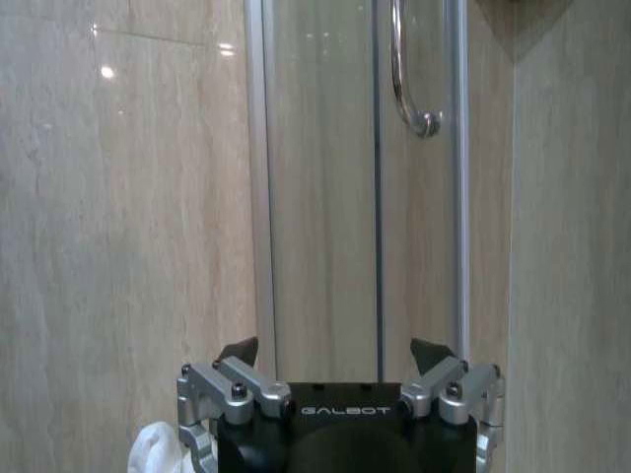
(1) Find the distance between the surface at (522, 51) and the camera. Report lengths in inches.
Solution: 39.7 inches
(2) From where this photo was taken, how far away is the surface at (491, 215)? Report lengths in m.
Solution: 1.039 metres
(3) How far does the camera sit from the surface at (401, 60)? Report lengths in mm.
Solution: 285 millimetres
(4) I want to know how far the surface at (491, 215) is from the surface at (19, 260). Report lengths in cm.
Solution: 117.7 centimetres
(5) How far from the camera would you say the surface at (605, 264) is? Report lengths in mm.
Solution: 850 millimetres
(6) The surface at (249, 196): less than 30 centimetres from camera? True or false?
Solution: False
